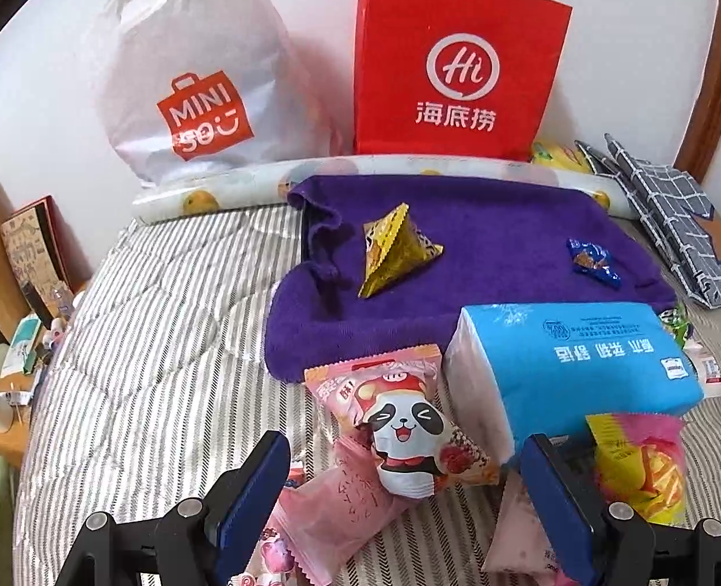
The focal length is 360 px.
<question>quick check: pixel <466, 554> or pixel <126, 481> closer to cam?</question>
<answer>pixel <466, 554></answer>
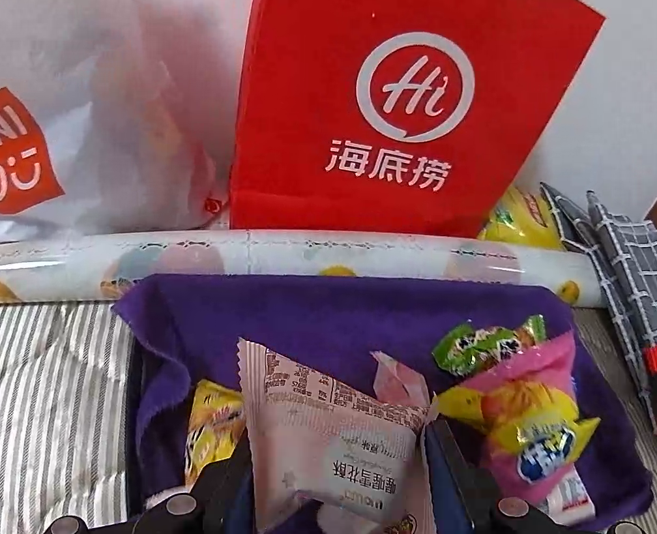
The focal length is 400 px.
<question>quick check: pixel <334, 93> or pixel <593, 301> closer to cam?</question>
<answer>pixel <334, 93></answer>
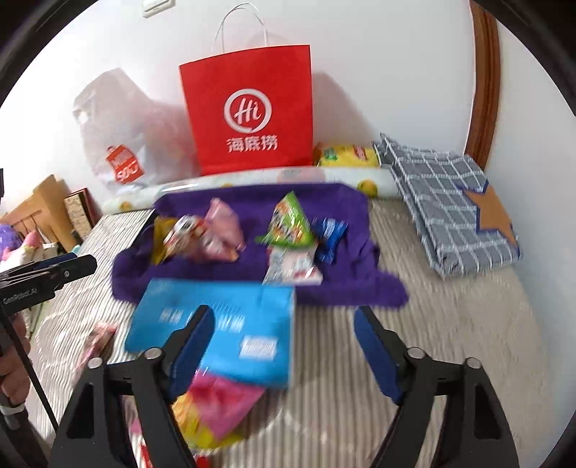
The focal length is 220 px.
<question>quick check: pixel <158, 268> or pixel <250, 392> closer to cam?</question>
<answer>pixel <250, 392></answer>
